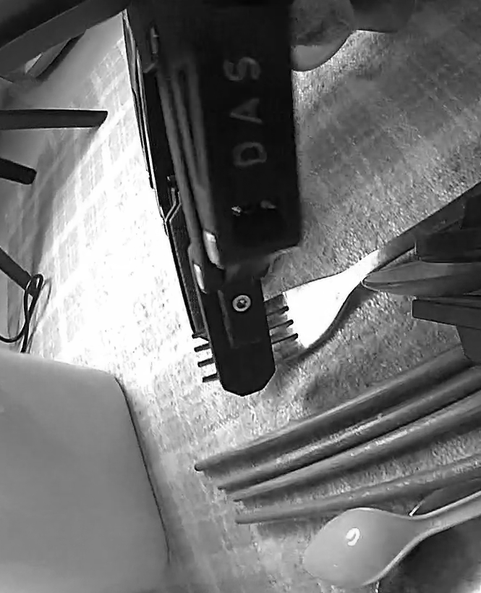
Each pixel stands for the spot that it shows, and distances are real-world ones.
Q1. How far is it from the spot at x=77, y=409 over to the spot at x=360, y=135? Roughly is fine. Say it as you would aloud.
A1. seventeen centimetres

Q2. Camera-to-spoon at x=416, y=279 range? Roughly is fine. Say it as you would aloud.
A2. twelve centimetres

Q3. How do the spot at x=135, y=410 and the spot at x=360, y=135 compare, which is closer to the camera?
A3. the spot at x=360, y=135

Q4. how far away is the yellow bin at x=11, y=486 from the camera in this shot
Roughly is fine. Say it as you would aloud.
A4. fourteen centimetres

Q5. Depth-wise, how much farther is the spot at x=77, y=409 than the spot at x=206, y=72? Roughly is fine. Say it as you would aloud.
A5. thirteen centimetres

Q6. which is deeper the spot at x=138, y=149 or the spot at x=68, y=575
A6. the spot at x=138, y=149

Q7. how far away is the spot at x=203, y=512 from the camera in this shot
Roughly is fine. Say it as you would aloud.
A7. seventeen centimetres

